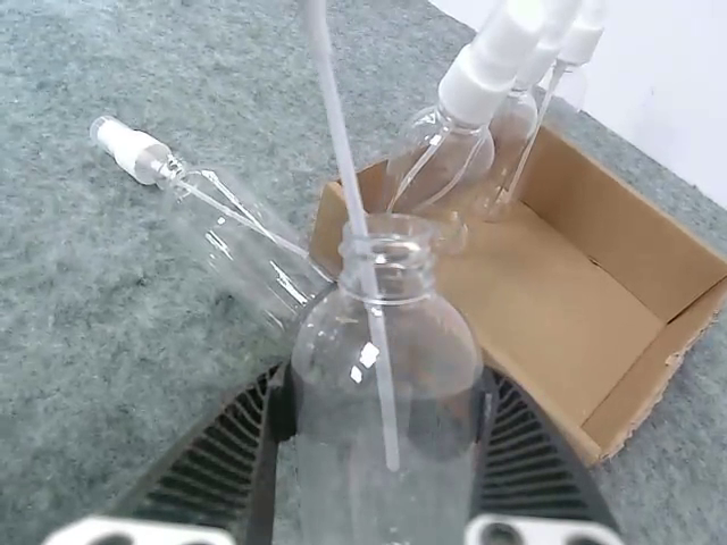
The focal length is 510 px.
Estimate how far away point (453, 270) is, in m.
0.285
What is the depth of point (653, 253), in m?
0.286
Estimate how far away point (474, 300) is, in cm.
27.7
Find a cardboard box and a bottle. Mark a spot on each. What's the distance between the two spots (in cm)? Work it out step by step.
Cardboard box: pixel (586, 294), depth ≈ 29.9 cm
Bottle: pixel (359, 502), depth ≈ 11.7 cm
Gap across the image ≈ 13.3 cm
Depth gap = 29.9 - 11.7 = 18.2 cm
Distance = sqrt(gap across the image^2 + depth gap^2) = sqrt(13.3^2 + 18.2^2) = 22.5 cm
